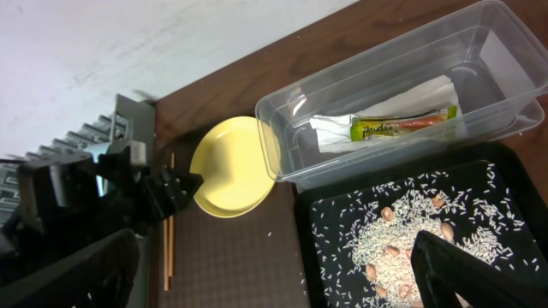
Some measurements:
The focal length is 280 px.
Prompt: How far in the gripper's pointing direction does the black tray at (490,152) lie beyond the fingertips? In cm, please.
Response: 23.8 cm

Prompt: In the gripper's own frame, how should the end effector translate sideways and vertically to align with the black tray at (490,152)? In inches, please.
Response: Right by 10.5 in and down by 2.7 in

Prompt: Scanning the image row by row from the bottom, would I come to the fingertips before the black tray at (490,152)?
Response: Yes

